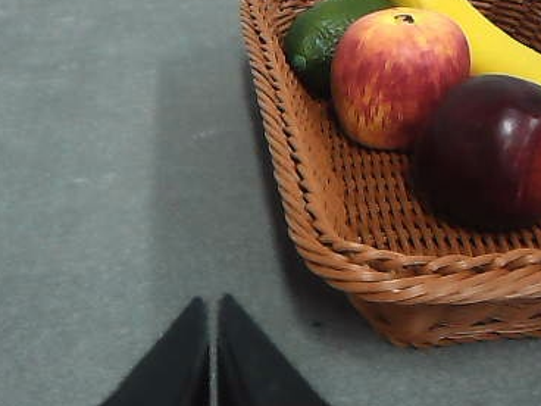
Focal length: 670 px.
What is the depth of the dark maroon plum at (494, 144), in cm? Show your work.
Actual size ≈ 6.7 cm
Edge pixels: (472, 229), (512, 77)
Size in the image = √((512 − 472)² + (229 − 77)²) = 157 px
Depth = focal length × actual size ÷ size in the image = 670 × 6.7 ÷ 157 = 28.6 cm
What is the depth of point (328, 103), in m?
0.396
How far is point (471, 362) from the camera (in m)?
0.252
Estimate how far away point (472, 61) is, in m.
0.362
